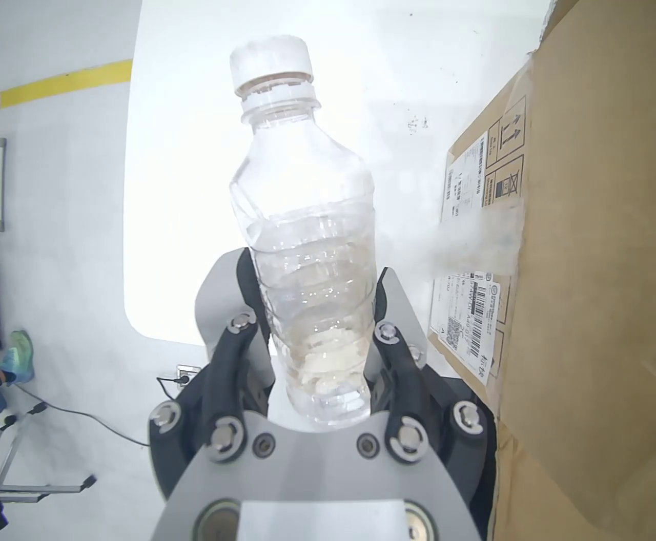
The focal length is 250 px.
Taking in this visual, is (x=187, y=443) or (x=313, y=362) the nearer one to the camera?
(x=187, y=443)

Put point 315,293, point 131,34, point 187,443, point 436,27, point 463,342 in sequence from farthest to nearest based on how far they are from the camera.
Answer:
point 131,34
point 436,27
point 463,342
point 315,293
point 187,443

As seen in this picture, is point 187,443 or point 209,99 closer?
point 187,443

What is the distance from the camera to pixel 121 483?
109.5cm

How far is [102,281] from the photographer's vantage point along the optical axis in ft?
3.413

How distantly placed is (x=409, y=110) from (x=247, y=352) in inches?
13.25

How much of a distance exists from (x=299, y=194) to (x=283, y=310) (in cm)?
5.1

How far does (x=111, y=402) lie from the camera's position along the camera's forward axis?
107.8 cm

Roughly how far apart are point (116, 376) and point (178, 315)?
1.085 m

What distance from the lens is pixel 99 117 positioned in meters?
0.999

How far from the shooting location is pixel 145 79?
33.3 centimetres

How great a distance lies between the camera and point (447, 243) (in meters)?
0.271

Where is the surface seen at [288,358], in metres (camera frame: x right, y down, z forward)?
(-0.015, 0.043, 0.125)

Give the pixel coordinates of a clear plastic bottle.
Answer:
(302, 215)

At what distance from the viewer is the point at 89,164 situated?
101.3 centimetres

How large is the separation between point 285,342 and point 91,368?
1.476m

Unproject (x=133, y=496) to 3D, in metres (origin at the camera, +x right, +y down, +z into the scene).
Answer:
(-0.914, 1.097, 1.091)

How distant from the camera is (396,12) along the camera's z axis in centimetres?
28.2
